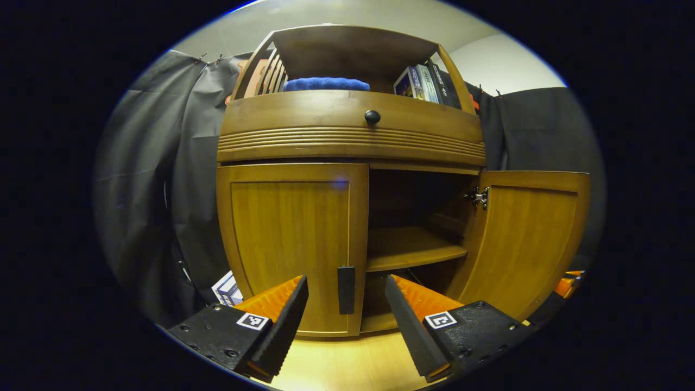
Operator: What's the depth of the spot at pixel 327,64 in this frame? (in centimeters)
Robot: 51.8 centimetres
Operator: Depth estimate for the spot at pixel 345,149, please. (in centimeters)
Robot: 25.2 centimetres
Operator: Is the spot at pixel 454,89 more than 70 centimetres from where the picture was taken? Return a boolean.
Robot: false
Operator: The spot at pixel 379,113 — depth? (in centimeters)
Robot: 25.0 centimetres
Operator: what is distance between the spot at pixel 454,89 and the spot at pixel 327,64
(in centimeters)
Robot: 50.9 centimetres
Operator: What's the range from the camera to the spot at pixel 202,203? (in centimeters)
Robot: 48.3 centimetres
